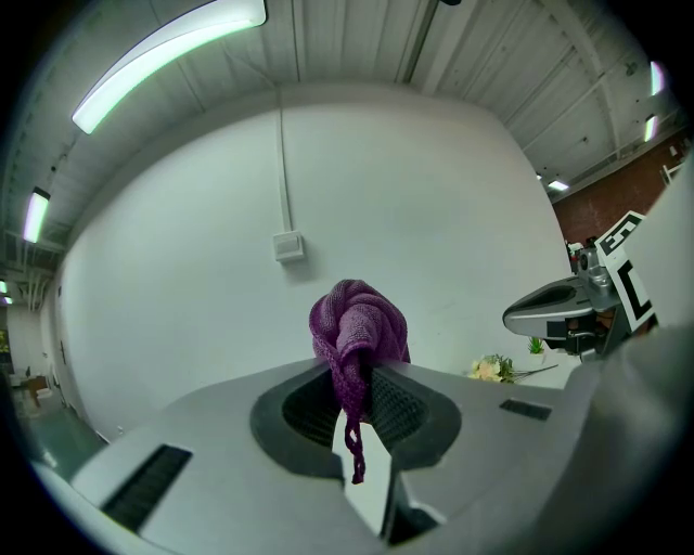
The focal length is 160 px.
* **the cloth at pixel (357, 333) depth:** 97 millimetres.
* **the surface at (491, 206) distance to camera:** 642 millimetres.
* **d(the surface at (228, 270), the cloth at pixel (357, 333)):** 587 millimetres.
